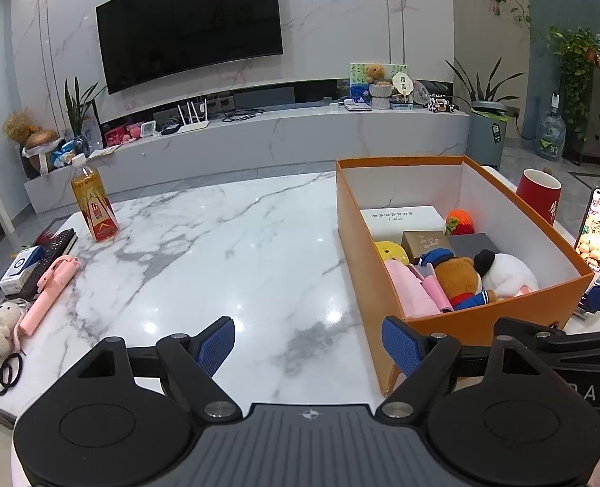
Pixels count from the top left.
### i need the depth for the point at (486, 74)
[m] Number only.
1.629

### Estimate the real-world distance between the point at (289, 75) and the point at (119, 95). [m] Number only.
1.175

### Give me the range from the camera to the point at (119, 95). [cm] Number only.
163.1

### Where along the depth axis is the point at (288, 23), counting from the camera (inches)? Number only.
58.3

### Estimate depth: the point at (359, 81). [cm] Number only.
170.0

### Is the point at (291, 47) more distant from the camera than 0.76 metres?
yep

